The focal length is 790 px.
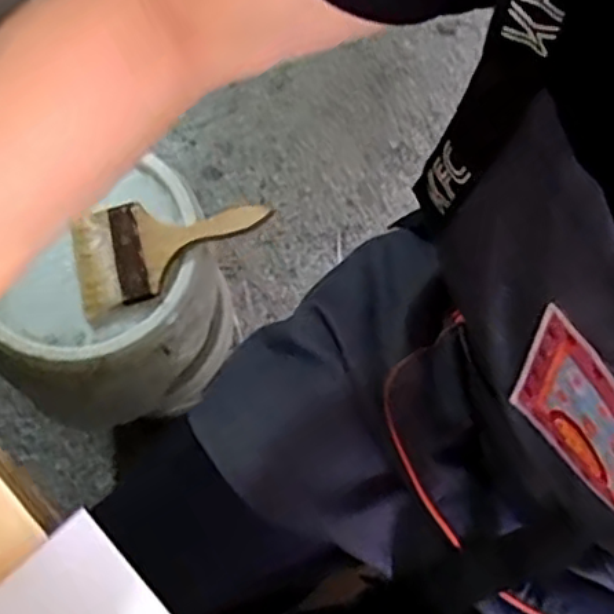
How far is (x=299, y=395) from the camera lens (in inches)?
20.68

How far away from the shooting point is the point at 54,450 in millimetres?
1227

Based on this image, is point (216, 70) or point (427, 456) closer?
point (216, 70)

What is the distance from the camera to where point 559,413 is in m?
0.34

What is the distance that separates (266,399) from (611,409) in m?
0.27

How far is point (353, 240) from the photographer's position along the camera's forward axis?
1344 millimetres

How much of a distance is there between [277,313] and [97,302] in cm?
52.5

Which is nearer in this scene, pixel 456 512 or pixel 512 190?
pixel 512 190

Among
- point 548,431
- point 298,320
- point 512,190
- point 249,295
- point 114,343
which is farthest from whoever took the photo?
point 249,295

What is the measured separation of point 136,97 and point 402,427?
0.847 feet

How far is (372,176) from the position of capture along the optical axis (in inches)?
53.06

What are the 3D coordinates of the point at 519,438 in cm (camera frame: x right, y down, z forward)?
(12.8, 7.9, 47.5)

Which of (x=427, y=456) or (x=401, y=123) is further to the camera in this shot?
(x=401, y=123)

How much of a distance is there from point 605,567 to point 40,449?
3.261 ft

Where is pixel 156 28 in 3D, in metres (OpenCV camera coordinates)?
(-0.063, -0.117, 0.335)

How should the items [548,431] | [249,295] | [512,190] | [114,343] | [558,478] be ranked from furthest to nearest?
[249,295]
[114,343]
[558,478]
[548,431]
[512,190]

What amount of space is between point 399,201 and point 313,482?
0.91m

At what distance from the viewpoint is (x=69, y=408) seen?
83.8 cm

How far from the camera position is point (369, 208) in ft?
4.42

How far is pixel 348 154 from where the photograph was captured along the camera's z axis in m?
1.34

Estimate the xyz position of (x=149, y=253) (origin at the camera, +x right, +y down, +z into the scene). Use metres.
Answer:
(-0.157, -0.053, 0.791)

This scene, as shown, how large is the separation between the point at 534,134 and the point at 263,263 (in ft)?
3.31

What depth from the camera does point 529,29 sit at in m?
0.28
